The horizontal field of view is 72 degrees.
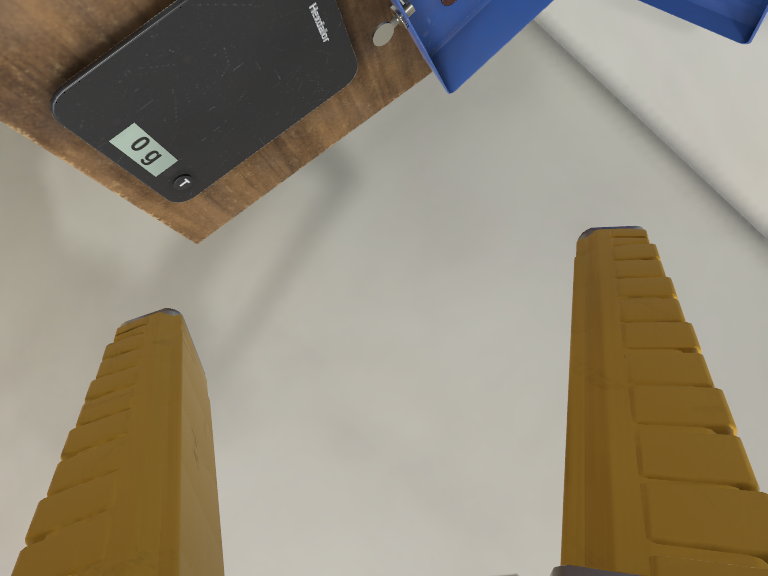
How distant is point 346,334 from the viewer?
744mm

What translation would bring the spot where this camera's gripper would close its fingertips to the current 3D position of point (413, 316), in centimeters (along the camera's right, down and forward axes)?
(4.2, 3.3, 56.5)

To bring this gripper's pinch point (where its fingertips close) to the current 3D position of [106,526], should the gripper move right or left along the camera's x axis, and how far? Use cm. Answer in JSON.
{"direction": "left", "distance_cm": 4.1}

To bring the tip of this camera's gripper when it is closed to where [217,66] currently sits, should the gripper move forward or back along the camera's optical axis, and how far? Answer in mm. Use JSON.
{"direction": "forward", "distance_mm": 236}

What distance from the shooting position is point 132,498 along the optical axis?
0.084 metres

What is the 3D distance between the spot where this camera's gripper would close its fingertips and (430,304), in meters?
0.568

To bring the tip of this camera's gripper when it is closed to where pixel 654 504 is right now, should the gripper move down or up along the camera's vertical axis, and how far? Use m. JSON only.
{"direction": "down", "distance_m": 0.020}

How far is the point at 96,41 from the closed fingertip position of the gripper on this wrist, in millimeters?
318

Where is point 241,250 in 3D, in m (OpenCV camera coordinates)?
(-0.219, -0.058, 0.808)

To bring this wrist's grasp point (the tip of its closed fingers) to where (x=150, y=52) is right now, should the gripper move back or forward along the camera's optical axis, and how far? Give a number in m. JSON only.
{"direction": "forward", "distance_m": 0.194}

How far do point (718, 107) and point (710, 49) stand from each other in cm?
7.2

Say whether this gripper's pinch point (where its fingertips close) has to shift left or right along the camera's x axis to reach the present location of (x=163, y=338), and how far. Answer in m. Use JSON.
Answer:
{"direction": "left", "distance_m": 0.060}

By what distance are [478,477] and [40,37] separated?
0.618 m

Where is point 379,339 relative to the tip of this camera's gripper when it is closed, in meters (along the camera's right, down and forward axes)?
(-0.006, 0.065, 0.565)

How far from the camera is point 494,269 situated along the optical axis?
0.729 metres

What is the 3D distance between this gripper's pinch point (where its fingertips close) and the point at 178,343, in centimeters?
6.1

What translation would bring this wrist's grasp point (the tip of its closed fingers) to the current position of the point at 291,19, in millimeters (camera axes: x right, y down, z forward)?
(-71, -215, 241)

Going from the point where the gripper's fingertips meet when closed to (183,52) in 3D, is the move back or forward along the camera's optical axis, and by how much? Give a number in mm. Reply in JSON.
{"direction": "forward", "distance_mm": 209}

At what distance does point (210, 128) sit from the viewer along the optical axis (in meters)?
0.450

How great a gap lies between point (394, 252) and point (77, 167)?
1.409 ft
